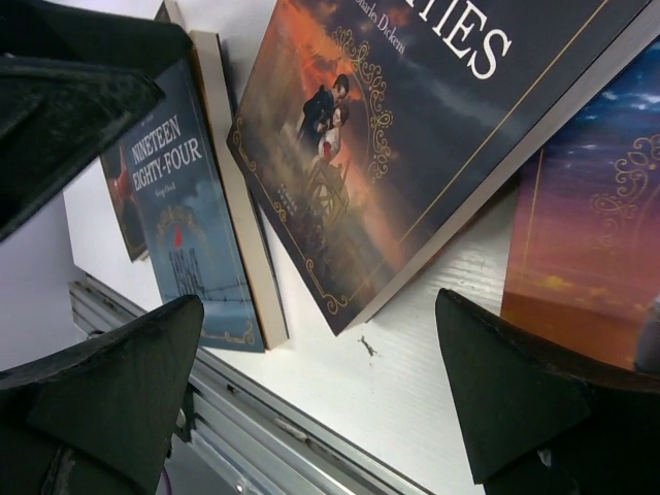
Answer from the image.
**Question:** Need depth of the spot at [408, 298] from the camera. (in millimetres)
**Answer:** Roughly 199 mm.

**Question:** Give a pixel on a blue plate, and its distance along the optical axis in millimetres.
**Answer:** I don't see any blue plate in this image.

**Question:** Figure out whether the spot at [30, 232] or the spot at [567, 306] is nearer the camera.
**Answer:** The spot at [567, 306].

